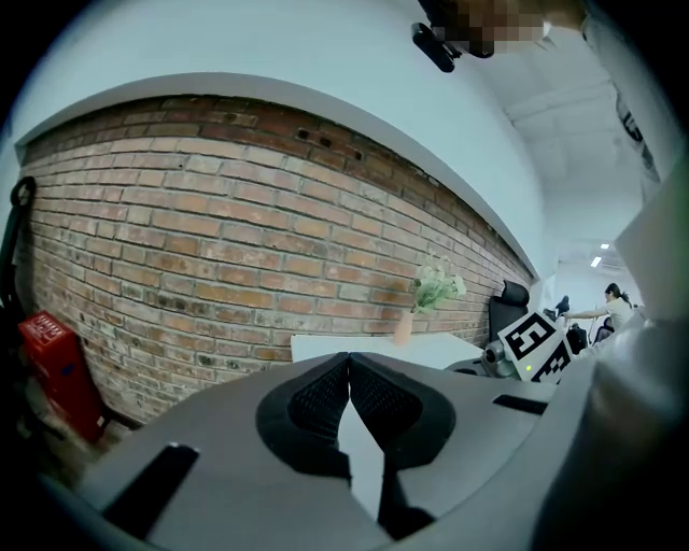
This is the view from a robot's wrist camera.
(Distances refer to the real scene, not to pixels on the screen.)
The vector from pixel (458, 307) to pixel (352, 424) has a length of 826mm.
The vector from pixel (314, 400) to pixel (198, 257) has a length of 493mm.
The vector from pixel (221, 372) to pixel (383, 294) has a length of 622mm.
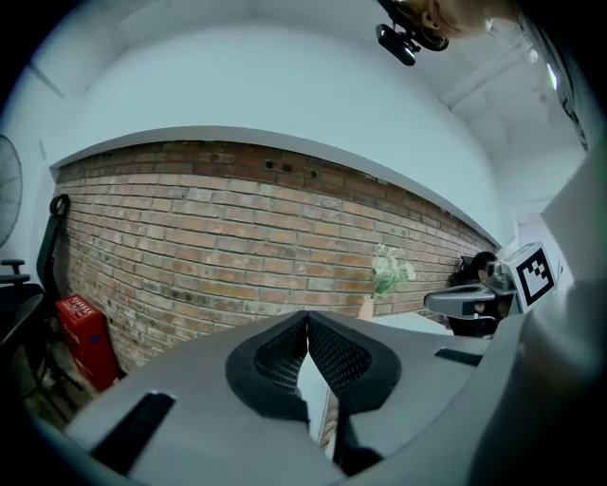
The vector from pixel (279, 272) to pixel (263, 134) has a length of 514mm.
The vector from pixel (267, 143) to pixel (220, 270) has a length of 517mm.
The vector from pixel (338, 344) to pixel (327, 178) has a length of 631mm.
